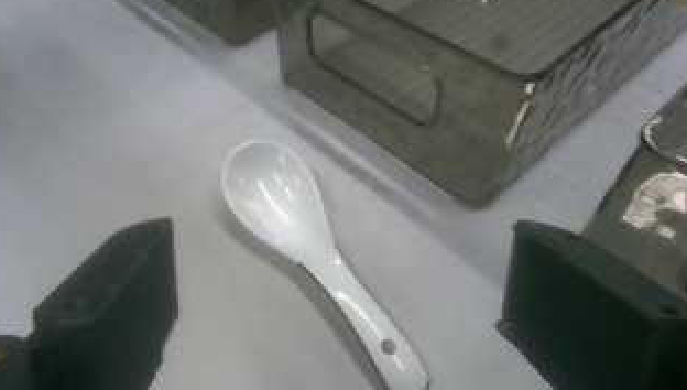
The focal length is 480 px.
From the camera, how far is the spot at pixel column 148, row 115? Approximately 27.7 centimetres
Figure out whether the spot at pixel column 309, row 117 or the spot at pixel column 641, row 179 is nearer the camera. The spot at pixel column 641, row 179
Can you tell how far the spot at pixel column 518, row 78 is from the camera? Approximately 18.0 centimetres
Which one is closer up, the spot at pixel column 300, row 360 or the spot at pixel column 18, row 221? The spot at pixel column 300, row 360
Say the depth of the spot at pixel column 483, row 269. Approximately 21.6 centimetres
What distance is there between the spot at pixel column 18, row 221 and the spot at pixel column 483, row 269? Approximately 22.5 centimetres
